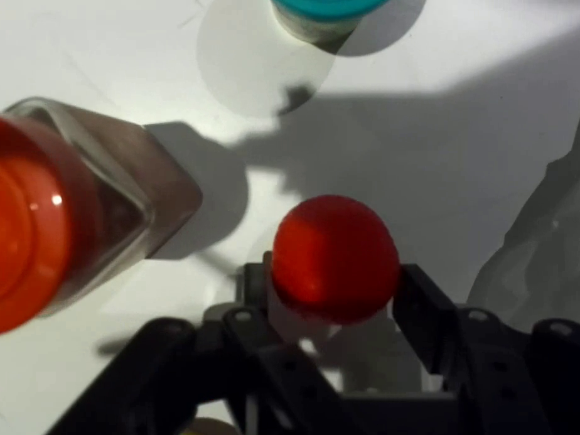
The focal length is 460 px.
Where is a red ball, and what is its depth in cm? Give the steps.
Pixel: (336, 257)
Endpoints: (273, 243), (398, 274)
Size in pixels = sqrt((398 - 273)^2 + (274 - 243)^2) = 129 px
Real size ≈ 4.1 cm
Distance = focal length * real size / size in pixels = 460 * 4.1 / 129 = 14.6 cm
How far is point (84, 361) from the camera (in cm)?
20.1
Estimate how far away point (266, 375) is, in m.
0.093
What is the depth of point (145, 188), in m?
0.116
